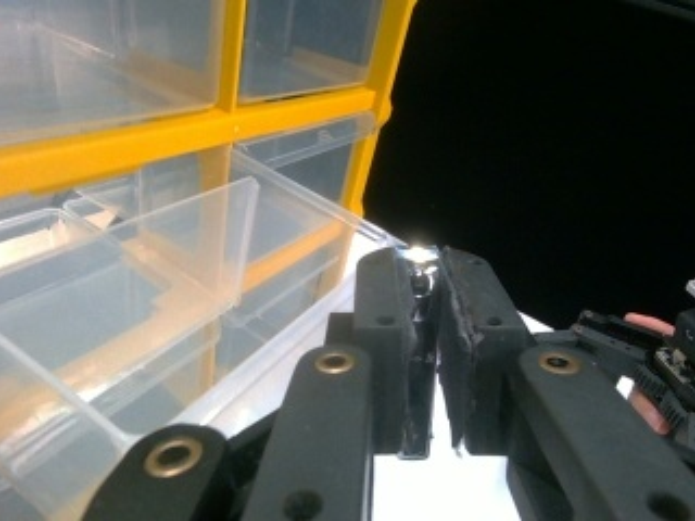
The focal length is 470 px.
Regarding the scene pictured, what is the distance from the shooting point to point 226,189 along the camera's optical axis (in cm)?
19.4

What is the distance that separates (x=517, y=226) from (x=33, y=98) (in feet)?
3.801

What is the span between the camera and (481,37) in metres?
1.102

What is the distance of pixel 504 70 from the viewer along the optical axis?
3.583 feet

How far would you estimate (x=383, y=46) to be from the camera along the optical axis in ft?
0.935

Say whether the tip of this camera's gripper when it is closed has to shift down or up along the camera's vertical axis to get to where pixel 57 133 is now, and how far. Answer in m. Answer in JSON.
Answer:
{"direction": "up", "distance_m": 0.047}

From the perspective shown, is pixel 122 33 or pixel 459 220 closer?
pixel 122 33

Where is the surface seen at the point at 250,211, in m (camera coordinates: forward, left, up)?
(0.213, 0.043, 0.022)

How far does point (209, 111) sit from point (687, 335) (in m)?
0.300

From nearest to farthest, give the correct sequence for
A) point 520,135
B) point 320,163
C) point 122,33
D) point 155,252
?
point 122,33
point 155,252
point 320,163
point 520,135

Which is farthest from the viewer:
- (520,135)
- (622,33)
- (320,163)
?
(520,135)

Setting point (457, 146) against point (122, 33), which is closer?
point (122, 33)

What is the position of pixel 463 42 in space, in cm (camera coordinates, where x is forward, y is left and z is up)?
(112.9, -28.3, 53.1)

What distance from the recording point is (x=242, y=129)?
0.696ft

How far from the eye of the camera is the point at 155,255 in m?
0.180

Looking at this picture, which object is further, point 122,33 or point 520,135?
point 520,135

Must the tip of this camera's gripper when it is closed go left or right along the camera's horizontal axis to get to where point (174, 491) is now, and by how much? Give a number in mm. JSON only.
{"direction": "left", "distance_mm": 35}

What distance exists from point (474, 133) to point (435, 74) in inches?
7.17

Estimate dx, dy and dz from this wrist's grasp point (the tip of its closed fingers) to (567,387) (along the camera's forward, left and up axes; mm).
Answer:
(-50, -14, -10)

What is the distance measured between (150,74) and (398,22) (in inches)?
6.45

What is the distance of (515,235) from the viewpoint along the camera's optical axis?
1184 mm

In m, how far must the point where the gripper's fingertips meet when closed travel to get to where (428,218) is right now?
1.218

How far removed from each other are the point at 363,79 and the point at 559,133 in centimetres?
93.3

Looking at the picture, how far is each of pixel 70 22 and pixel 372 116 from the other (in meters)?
0.191

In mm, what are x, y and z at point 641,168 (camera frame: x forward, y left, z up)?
(998, -648, 203)

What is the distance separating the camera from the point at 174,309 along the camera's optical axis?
209mm

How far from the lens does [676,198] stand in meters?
0.974
